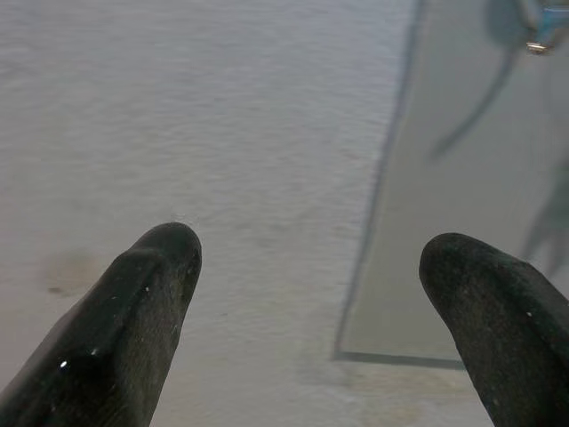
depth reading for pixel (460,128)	16.5 cm.
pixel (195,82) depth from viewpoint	15.4 cm.
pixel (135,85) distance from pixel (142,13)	2.8 cm.
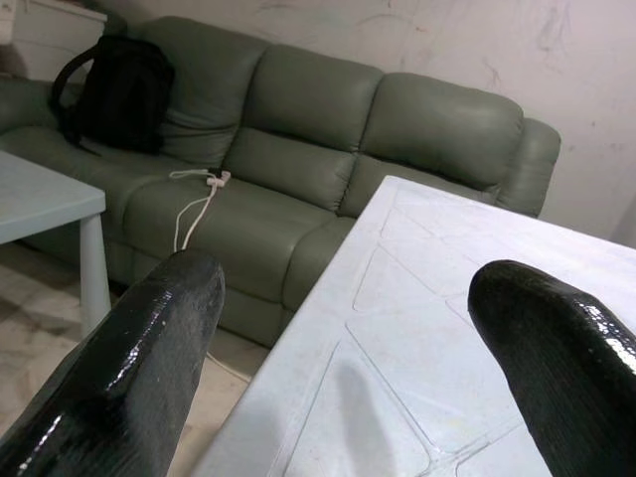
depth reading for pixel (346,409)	20.4 cm.
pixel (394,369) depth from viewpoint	24.4 cm.
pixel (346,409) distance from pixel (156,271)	15.3 cm.
